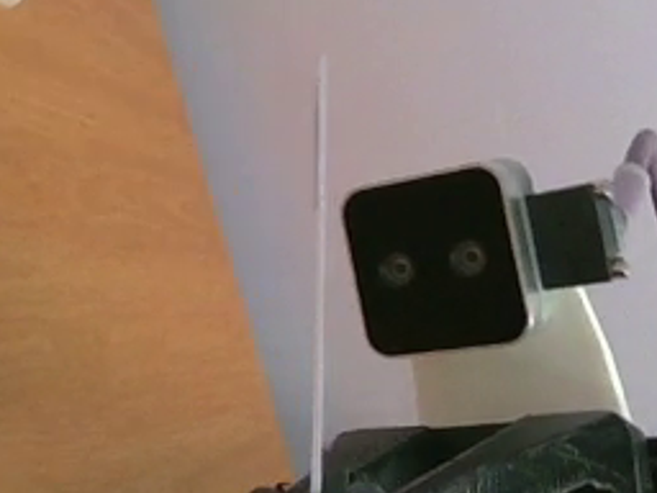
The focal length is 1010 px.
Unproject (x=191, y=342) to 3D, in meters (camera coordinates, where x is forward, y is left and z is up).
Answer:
(0.695, 0.094, -0.065)

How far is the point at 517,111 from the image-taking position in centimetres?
79.2

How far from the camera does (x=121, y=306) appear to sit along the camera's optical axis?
61.9 cm

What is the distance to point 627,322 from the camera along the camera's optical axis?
0.750 metres

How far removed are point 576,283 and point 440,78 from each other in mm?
607

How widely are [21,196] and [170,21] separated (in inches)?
14.97

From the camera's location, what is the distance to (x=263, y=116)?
0.856m

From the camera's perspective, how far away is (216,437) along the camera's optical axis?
679mm

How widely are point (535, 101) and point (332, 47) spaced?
17.7 centimetres

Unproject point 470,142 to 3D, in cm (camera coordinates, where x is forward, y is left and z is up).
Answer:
(80.1, -11.3, 8.4)

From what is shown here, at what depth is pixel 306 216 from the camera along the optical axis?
835 millimetres

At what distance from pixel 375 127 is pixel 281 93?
0.296ft

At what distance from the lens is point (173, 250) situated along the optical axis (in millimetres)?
719

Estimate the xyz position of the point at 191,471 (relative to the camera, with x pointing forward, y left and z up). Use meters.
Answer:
(0.629, 0.085, -0.138)

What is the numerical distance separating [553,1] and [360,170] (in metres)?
0.204

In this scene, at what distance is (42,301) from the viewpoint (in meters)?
0.542

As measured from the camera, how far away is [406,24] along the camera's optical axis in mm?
826
